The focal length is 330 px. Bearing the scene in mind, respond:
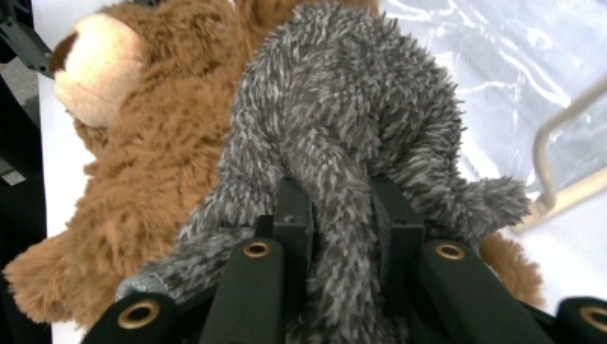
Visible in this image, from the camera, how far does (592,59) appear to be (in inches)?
9.92

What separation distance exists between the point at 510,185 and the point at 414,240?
49mm

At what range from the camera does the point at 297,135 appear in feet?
0.311

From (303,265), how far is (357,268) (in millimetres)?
13

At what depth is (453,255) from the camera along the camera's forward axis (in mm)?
71

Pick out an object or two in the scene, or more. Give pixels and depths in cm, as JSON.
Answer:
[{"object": "grey plush toy", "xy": [344, 143], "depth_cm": 9.4}]

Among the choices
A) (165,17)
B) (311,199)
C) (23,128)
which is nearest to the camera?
(311,199)

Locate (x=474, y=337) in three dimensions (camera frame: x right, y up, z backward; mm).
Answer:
(27, -26, -52)

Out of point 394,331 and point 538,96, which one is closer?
point 394,331

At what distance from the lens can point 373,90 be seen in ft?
0.326

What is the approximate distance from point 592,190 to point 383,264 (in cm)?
20.3

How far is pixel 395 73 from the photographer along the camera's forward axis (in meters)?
0.107

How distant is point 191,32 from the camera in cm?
17.4

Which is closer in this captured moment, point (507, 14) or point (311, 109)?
point (311, 109)

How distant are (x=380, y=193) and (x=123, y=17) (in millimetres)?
169

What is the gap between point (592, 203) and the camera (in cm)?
20.2

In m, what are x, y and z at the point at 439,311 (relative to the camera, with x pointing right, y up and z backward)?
(0.025, -0.026, -0.061)

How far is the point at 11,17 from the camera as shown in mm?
191
